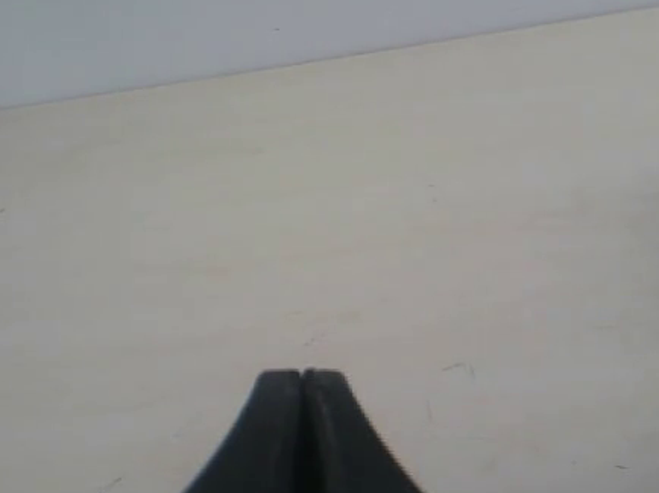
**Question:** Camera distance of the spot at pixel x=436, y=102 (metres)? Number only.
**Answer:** 0.572

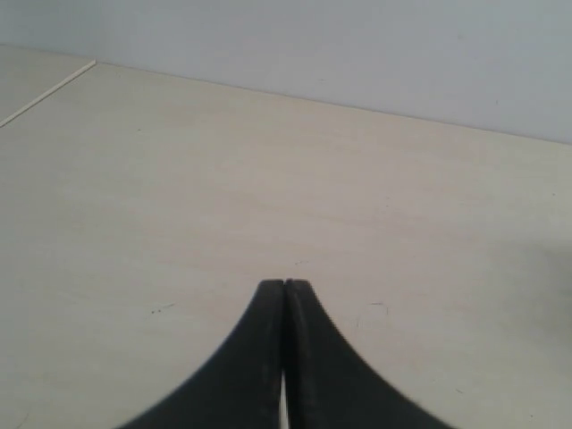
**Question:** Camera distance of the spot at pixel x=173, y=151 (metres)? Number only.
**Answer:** 0.504

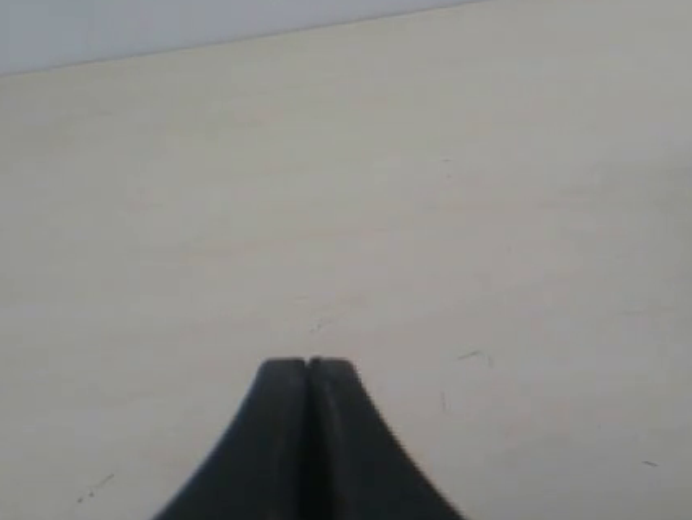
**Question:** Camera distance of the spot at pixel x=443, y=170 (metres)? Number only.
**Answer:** 0.472

